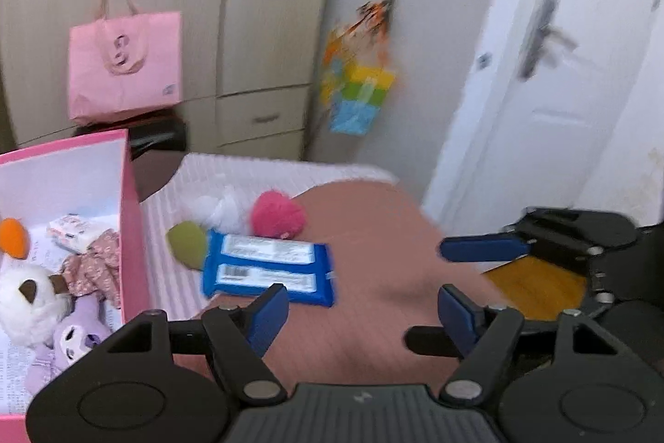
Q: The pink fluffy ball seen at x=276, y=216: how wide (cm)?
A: The real-world width of the pink fluffy ball seen at x=276, y=216 is close to 6.2 cm.
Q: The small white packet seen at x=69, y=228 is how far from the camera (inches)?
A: Relative to the camera, the small white packet seen at x=69, y=228 sits at a depth of 10.4 in.
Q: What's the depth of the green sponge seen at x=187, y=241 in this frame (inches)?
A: The green sponge seen at x=187, y=241 is at a depth of 12.0 in.
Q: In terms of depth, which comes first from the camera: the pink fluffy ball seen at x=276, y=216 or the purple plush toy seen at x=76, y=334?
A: The nearer to the camera, of the pink fluffy ball seen at x=276, y=216 and the purple plush toy seen at x=76, y=334, is the purple plush toy.
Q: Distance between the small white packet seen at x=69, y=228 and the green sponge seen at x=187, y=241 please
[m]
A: The Euclidean distance from the small white packet seen at x=69, y=228 to the green sponge seen at x=187, y=241 measures 0.142 m.
